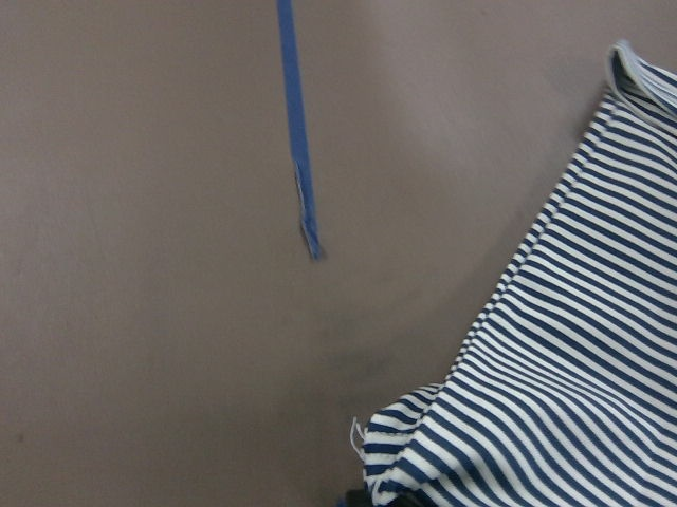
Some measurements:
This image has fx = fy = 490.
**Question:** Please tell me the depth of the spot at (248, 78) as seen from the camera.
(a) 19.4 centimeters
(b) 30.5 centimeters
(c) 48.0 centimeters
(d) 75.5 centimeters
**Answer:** b

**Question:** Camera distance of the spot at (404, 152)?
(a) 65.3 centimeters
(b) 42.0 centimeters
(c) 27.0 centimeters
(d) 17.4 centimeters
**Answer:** c

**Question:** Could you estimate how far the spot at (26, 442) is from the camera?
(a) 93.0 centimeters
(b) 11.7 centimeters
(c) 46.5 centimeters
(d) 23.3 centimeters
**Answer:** d

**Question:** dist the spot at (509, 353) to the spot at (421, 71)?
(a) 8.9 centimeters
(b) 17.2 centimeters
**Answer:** b

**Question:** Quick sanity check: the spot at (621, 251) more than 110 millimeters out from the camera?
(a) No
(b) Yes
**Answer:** b

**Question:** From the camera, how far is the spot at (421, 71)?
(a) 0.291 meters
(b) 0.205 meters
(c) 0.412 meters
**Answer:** a

